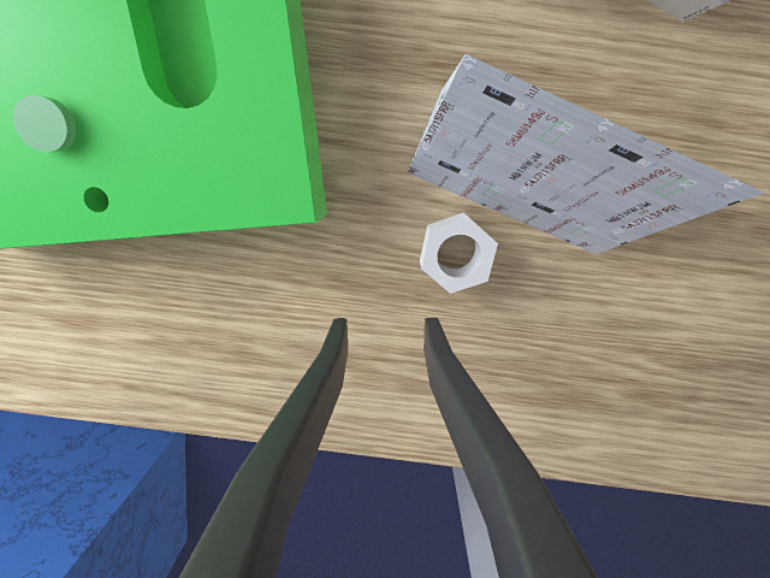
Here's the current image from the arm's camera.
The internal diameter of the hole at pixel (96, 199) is 1.3 centimeters.
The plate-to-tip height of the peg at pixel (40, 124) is 0.6 centimeters.
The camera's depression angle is 72°.
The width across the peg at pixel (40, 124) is 2.5 centimeters.
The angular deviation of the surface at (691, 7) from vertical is 0°.
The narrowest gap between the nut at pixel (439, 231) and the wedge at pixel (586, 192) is 0.8 centimeters.
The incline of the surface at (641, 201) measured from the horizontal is 62°.
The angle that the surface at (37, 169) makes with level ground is 0°.
